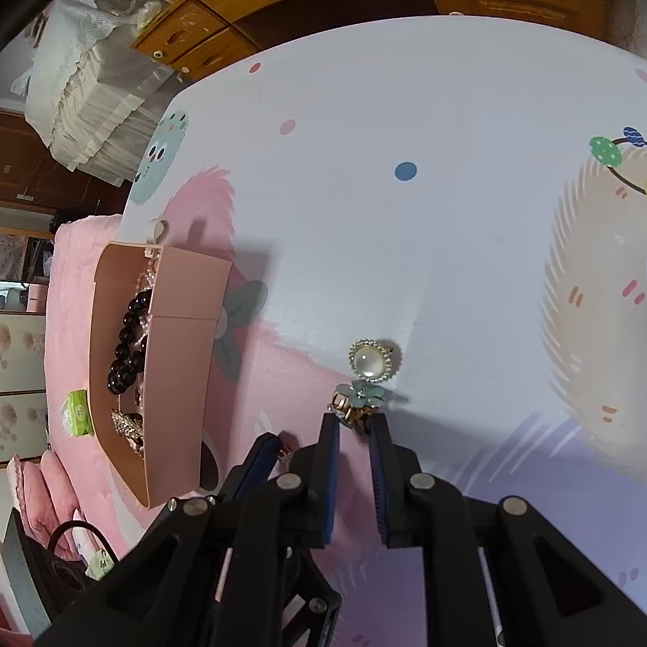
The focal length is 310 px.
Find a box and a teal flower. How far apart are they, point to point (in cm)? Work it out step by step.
Box: pixel (190, 286), depth: about 14.7 cm
Teal flower: pixel (364, 394), depth: about 12.9 cm
Offset across the image: about 10.7 cm
Depth offset = 14.7 - 12.9 = 1.8 cm
Distance = sqrt(offset across the image^2 + depth offset^2) = sqrt(10.7^2 + 1.8^2) = 10.9 cm
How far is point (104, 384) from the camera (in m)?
0.21
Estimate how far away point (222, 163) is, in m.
0.18
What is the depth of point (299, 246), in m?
0.15
